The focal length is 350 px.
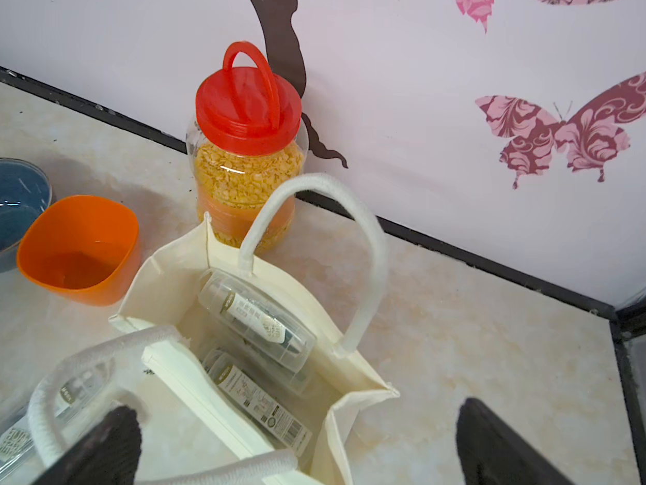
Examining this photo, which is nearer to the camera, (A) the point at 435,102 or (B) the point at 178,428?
(B) the point at 178,428

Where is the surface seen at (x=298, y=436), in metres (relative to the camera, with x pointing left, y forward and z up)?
(0.026, 0.352, -0.178)

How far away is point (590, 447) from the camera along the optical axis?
17.73 inches

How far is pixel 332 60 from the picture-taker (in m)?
0.431

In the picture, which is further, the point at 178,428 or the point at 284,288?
the point at 178,428

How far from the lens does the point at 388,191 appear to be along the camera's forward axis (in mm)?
557

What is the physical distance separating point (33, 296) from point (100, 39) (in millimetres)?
355

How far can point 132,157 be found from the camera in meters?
0.517

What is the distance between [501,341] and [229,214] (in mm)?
395

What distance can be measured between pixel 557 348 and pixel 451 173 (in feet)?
0.875

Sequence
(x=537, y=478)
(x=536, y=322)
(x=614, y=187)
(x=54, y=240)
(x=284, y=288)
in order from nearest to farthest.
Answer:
(x=537, y=478) < (x=284, y=288) < (x=54, y=240) < (x=614, y=187) < (x=536, y=322)

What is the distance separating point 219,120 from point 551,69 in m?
0.353

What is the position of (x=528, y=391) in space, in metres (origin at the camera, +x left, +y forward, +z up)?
(-0.257, 0.469, -0.174)

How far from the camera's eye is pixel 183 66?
484 mm

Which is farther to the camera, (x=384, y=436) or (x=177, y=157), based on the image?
(x=177, y=157)

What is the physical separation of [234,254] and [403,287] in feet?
0.897

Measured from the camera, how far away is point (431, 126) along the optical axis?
0.465m

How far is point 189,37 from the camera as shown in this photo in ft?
1.477

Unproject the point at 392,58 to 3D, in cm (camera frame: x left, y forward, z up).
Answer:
(-8.2, 41.3, 20.5)

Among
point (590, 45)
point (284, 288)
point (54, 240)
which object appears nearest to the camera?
point (284, 288)

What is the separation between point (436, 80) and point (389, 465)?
410 mm

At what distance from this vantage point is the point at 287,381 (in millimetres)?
369

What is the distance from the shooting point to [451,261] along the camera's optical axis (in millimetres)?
548
